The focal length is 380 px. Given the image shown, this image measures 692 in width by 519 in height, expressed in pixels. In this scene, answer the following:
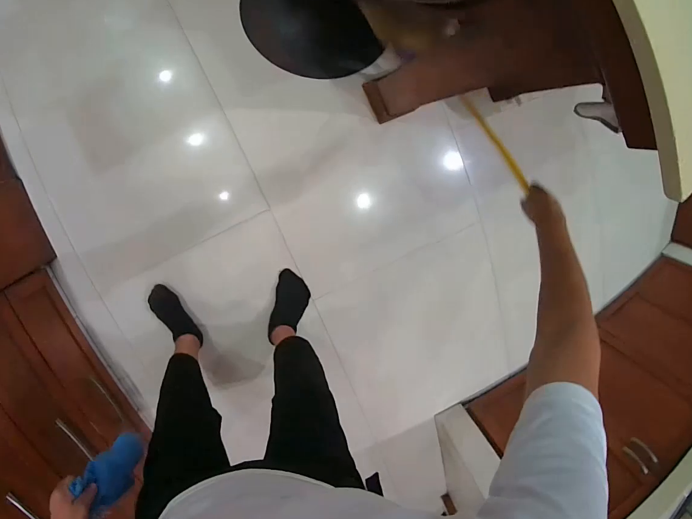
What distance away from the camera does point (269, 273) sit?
105.7 centimetres

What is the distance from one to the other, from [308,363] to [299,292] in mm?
262

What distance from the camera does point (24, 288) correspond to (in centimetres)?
74.6

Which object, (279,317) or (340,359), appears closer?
(279,317)

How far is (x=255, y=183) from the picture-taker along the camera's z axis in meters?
0.998

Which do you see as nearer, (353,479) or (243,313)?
(353,479)

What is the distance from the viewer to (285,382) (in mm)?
814

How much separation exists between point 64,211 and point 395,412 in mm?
1351

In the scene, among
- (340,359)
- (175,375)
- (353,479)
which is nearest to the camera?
(353,479)

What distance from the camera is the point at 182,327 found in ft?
3.335

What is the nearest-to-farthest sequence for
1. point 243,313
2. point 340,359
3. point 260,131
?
point 260,131, point 243,313, point 340,359

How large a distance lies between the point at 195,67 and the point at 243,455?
1.319 meters

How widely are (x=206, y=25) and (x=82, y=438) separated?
3.869ft

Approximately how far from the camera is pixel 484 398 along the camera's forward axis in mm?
1363

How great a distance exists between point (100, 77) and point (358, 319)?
3.544ft

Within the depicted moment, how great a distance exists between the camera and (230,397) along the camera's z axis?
1.158m

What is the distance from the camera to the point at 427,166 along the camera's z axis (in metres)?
1.086

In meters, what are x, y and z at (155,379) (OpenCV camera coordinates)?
(-0.598, 0.392, 1.044)

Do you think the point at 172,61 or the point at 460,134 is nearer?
the point at 172,61

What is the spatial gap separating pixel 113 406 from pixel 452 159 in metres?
1.270

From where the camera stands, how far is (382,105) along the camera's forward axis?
928mm

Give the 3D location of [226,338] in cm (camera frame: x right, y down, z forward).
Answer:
(-35.6, 24.2, 107.1)

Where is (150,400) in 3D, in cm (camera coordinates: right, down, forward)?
(-64.2, 48.8, 107.4)
